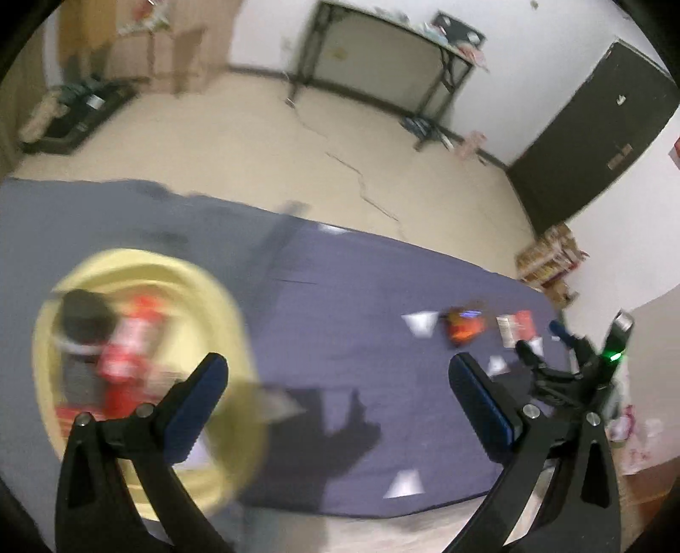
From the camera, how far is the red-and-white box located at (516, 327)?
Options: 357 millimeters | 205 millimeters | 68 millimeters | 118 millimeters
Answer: 357 millimeters
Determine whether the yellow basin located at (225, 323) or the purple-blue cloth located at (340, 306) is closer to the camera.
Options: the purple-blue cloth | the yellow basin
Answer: the yellow basin
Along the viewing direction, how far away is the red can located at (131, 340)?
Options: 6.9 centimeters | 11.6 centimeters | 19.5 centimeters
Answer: 19.5 centimeters
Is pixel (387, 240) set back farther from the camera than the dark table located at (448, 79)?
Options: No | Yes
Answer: No
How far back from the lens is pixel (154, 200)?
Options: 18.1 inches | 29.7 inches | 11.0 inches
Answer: 11.0 inches
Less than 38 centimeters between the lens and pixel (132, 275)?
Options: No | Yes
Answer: Yes
